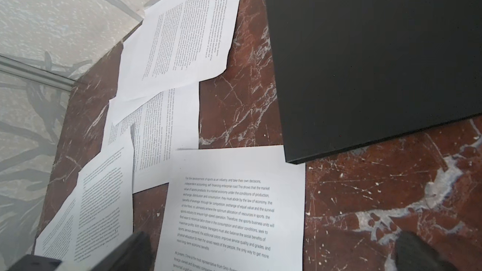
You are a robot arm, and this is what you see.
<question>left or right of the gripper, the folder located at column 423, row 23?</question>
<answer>Pretty sure it's right.</answer>
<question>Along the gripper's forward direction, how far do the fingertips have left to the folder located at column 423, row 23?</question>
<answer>Around 15.3 cm forward.</answer>
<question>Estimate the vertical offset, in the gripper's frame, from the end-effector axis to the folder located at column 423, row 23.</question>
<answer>You'd move 4.8 cm up.</answer>
